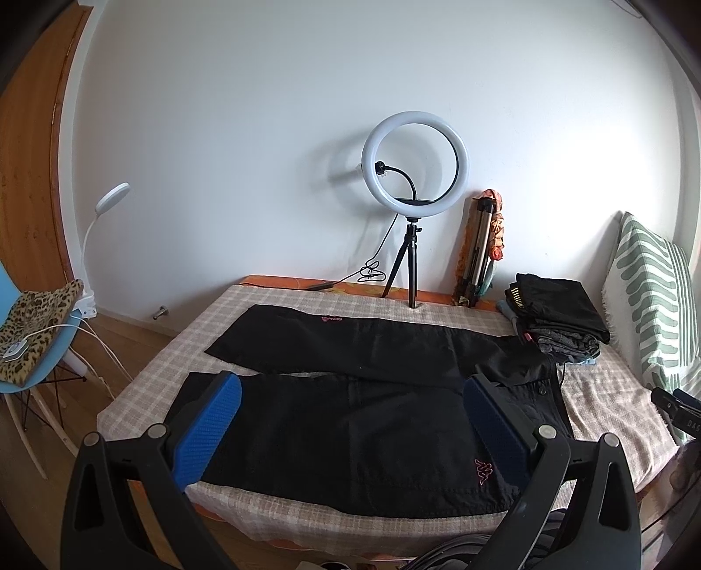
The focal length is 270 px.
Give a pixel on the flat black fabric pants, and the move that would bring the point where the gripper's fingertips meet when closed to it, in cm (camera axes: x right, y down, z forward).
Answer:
(350, 394), offset (0.5, 12.8, 27.6)

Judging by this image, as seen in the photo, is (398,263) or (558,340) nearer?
(558,340)

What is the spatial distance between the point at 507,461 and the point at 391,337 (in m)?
0.483

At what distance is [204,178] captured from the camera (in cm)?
71.8

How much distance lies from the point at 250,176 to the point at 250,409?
0.632 metres

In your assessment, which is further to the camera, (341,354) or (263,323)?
(263,323)

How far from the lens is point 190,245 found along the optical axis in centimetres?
83.7

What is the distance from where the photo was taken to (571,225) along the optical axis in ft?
1.912

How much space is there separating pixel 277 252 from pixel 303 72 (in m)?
0.551

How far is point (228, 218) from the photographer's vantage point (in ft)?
2.528

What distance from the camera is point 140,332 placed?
3.466ft

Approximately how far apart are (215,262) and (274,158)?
415mm

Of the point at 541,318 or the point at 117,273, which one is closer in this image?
the point at 541,318

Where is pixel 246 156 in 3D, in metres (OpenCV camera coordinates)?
(-0.297, -0.398, 0.675)

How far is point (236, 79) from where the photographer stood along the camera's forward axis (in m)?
0.556

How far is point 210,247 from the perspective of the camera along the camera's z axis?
0.829 metres

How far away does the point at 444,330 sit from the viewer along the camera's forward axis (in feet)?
1.874

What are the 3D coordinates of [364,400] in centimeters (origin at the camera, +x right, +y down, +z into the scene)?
(2.6, 16.9, 39.7)
